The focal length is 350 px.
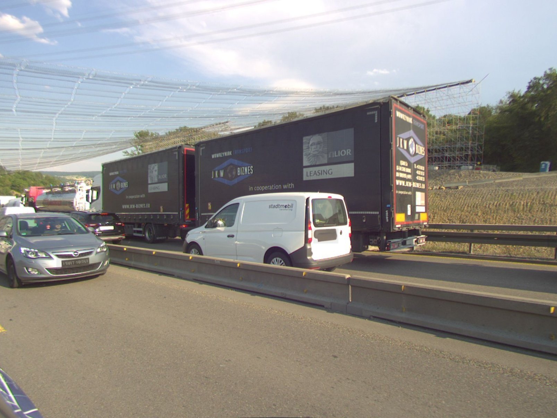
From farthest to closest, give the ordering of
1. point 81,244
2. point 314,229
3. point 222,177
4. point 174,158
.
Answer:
point 174,158 → point 222,177 → point 81,244 → point 314,229

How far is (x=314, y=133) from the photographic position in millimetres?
9626

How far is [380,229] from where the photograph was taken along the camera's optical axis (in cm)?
835

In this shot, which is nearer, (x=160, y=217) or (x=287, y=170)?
(x=287, y=170)

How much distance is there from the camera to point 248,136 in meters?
11.4

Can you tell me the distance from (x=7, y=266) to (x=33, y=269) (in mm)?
472

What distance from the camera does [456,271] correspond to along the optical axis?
773 cm

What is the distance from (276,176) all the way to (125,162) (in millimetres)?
10082

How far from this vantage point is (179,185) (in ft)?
45.6

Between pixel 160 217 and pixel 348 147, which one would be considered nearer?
pixel 348 147

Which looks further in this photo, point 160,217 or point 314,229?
point 160,217

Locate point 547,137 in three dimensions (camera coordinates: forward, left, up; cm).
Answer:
(7517, -5824, 1513)

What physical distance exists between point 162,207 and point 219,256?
7.91 meters

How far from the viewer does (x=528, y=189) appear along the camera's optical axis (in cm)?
5645

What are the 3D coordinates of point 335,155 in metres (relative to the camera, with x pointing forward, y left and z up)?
(9.12, -1.51, 1.36)

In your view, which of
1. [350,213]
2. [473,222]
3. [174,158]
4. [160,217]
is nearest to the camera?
[350,213]

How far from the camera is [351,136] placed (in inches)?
346

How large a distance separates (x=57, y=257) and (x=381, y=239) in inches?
300

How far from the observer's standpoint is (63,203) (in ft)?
81.7

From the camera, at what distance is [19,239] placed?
760 cm

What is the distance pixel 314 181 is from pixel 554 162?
8179 cm

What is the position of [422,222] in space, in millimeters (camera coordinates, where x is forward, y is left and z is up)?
(9433, -3903, -364)

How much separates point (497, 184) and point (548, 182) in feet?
23.2
